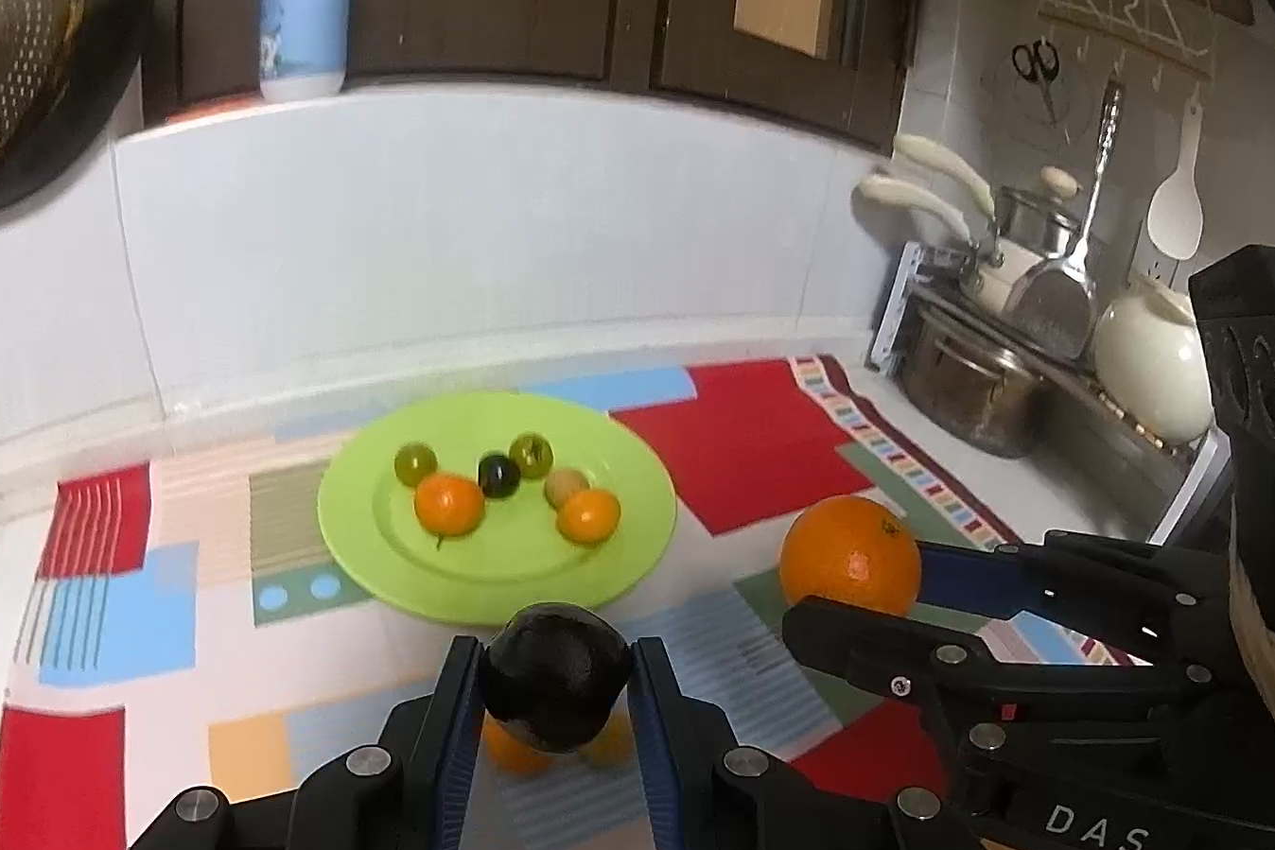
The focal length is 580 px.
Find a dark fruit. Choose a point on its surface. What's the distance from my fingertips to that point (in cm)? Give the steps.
Where the fingertips would meet: at (555, 657), depth ≈ 13.1 cm
Dark fruit: at (554, 672), depth ≈ 10.3 cm
Ahead = object depth − fingertip depth = 10.3 − 13.1 = -2.8 cm
Right of the fingertips ≈ 0.0 cm
Down from the fingertips ≈ -0.4 cm
Straight-line distance = √(ahead² + right² + down²) = √((-2.8)² + 0.0² + (-0.4)²) = 2.8 cm
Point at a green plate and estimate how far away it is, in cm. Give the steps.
Location: (513, 562)
Edge pixels: (318, 508), (675, 508)
Size in the image = 675 − 318 = 357 px
Physical size ≈ 21.5 cm
Distance from the camera = focal length × physical size / size in the image = 580 × 21.5 / 357 = 34.9 cm
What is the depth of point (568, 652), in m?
0.105
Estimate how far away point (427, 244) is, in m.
0.364
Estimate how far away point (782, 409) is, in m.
0.490
